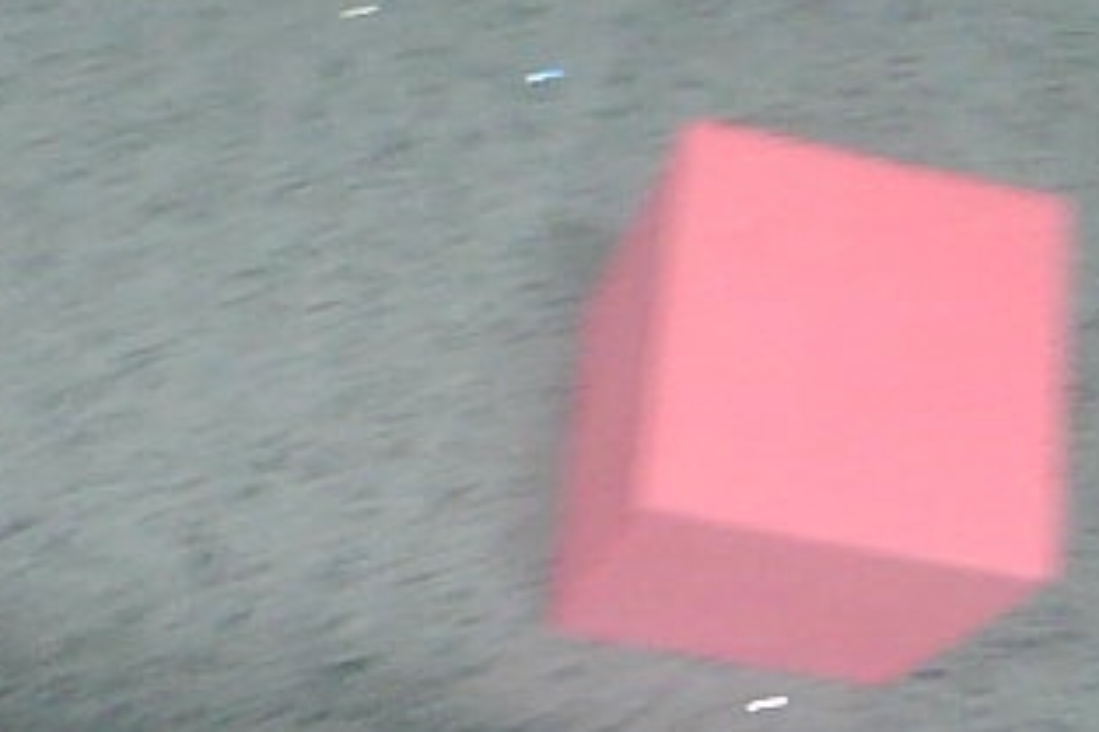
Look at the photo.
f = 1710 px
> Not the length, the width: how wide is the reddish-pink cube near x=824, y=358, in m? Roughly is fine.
0.08 m
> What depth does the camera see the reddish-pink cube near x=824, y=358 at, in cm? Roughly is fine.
24 cm
